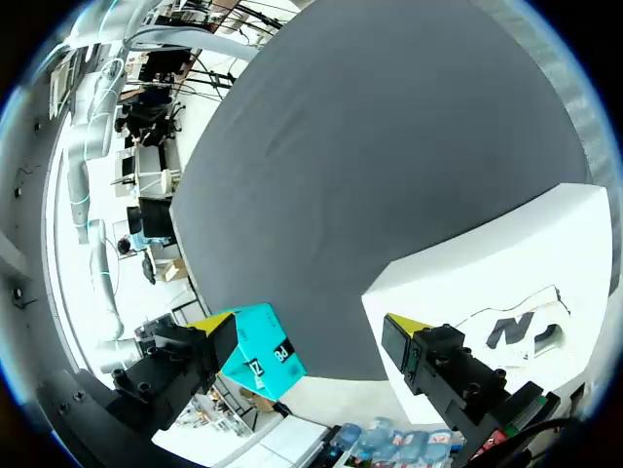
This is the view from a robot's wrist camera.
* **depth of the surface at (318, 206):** 42 cm
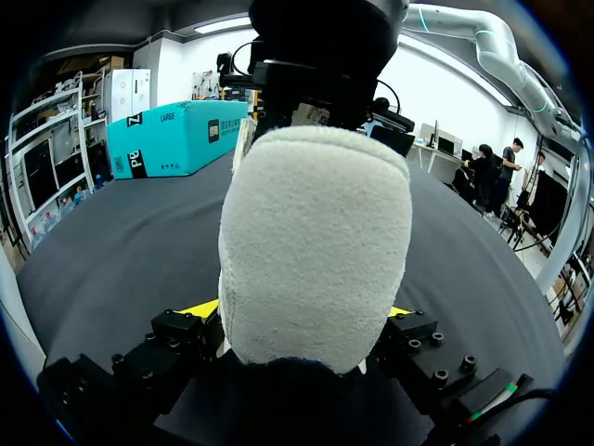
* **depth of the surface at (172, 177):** 35 cm
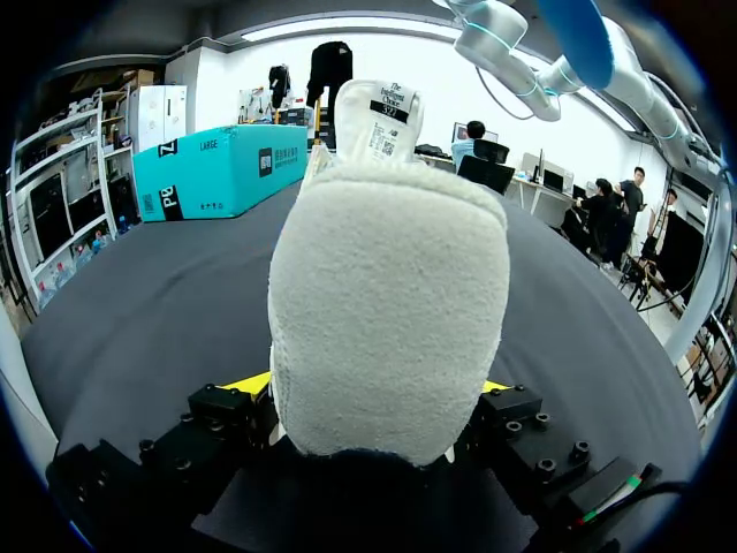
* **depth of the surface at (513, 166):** 269 cm
